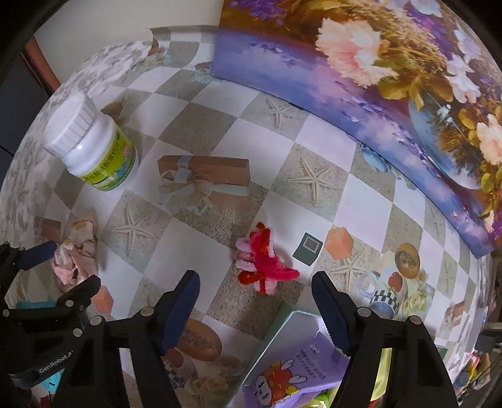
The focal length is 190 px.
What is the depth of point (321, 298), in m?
0.092
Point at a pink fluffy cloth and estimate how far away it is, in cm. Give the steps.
Location: (262, 266)
Opposite edges: (243, 238), (276, 287)
Size in the image = sqrt((276 - 243)^2 + (287 - 238)^2) = 59 px
True size ≈ 4.6 cm
Distance = focal length * true size / size in the image = 190 * 4.6 / 59 = 14.8 cm
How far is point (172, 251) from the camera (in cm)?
15.6
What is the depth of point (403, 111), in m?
0.133
